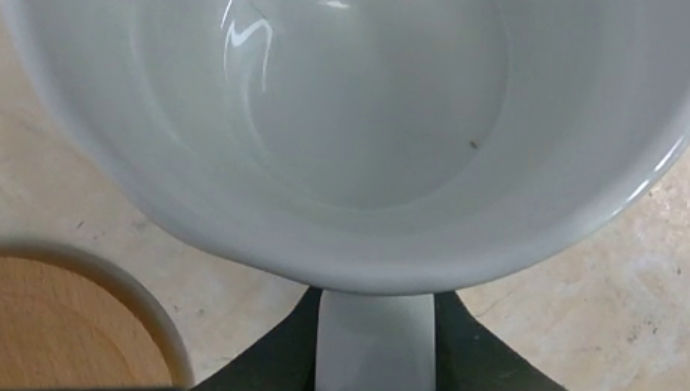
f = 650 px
Check which of the spot at 170,211 and the spot at 671,301 is farther from the camera. the spot at 671,301
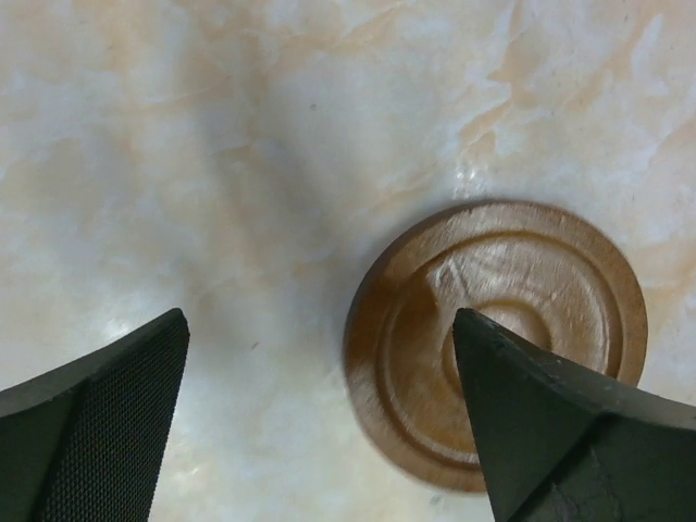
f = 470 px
Check which of the spot at 238,493 and the spot at 161,79 is farther from the camera. the spot at 238,493
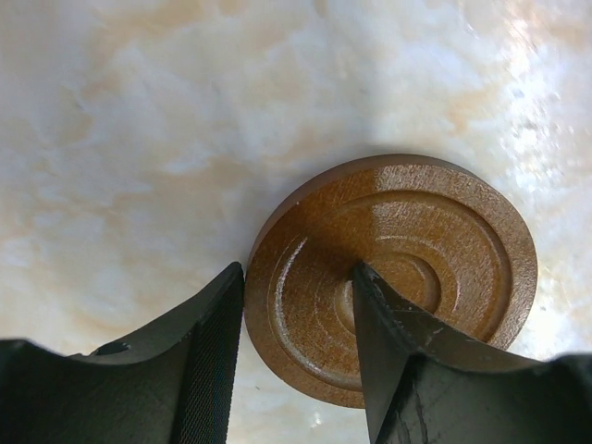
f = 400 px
Check which of the spot at 583,344 and the spot at 28,25 is farther from the camera. the spot at 583,344
